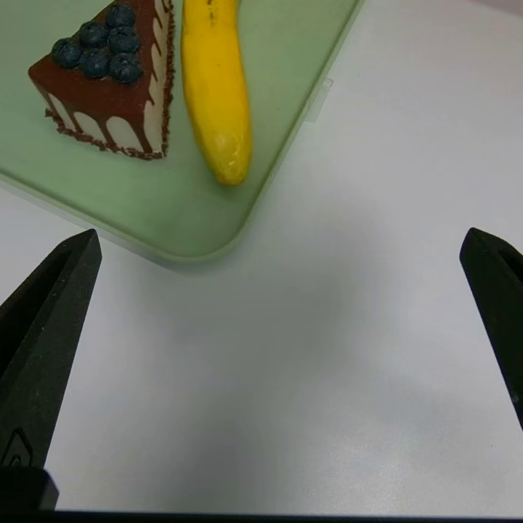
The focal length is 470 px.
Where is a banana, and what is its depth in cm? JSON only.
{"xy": [213, 71], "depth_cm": 24.1}
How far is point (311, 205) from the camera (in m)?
0.261
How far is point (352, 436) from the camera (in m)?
0.231
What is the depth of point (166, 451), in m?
0.236
